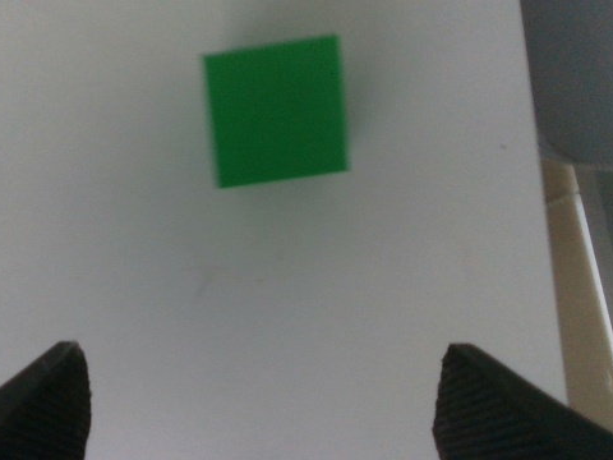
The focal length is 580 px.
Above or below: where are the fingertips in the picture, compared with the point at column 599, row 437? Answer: above
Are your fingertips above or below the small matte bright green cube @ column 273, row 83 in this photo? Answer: below
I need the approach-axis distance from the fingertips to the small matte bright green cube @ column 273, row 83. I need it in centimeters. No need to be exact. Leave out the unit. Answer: 11
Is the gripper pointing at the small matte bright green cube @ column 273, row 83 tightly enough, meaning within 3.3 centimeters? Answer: no
